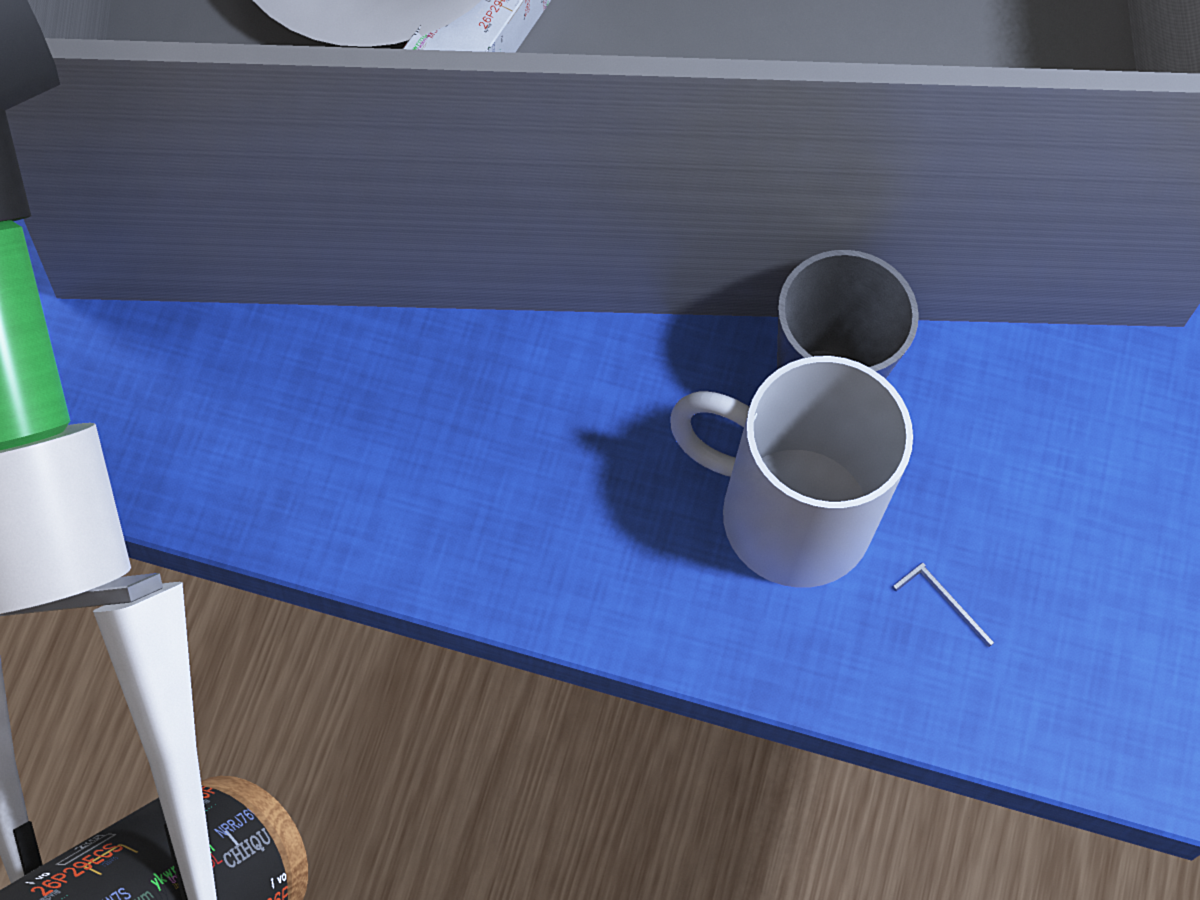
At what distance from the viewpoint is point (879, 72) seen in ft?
2.883

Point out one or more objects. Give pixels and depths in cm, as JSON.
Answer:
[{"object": "mug", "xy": [817, 455], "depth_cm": 104.1}]

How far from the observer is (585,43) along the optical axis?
1138mm

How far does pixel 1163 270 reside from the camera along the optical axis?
1.029m

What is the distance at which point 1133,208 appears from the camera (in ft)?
3.192

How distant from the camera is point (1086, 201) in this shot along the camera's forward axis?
3.173ft

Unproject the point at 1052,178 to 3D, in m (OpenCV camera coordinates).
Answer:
(0.212, -0.127, 0.948)

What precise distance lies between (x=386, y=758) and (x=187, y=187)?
0.813 metres

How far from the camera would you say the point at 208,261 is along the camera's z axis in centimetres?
102.4

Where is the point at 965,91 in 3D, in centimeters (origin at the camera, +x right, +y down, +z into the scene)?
(16.0, -15.7, 88.2)

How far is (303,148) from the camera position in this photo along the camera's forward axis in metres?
0.926

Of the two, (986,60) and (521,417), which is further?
(986,60)

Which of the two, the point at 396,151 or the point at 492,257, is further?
the point at 492,257

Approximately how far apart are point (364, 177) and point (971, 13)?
15.93 inches

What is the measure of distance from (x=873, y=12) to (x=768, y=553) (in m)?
0.353

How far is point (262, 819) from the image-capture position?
0.784m

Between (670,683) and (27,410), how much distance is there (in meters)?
0.395

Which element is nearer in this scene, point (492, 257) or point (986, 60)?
point (492, 257)
